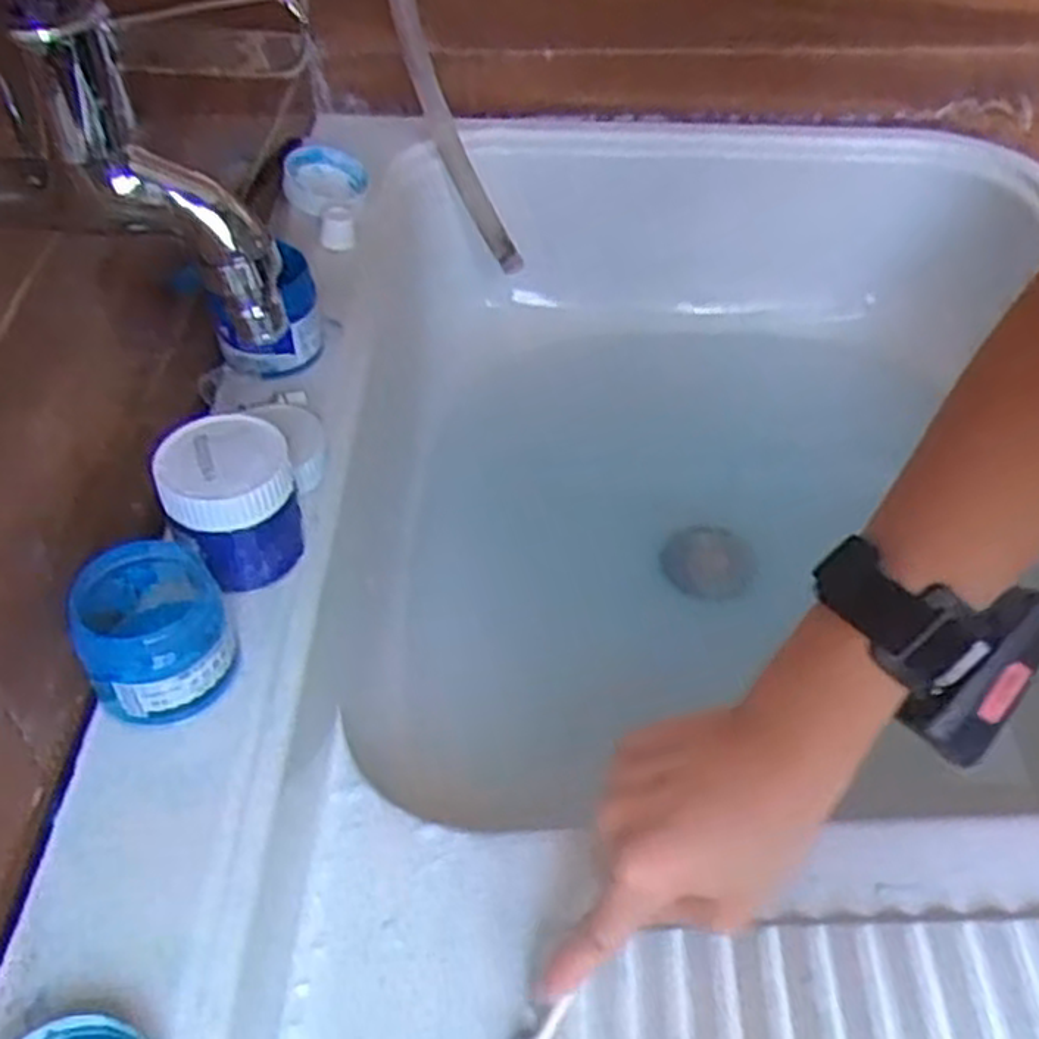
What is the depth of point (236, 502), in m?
0.436
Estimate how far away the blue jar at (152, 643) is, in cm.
41.9
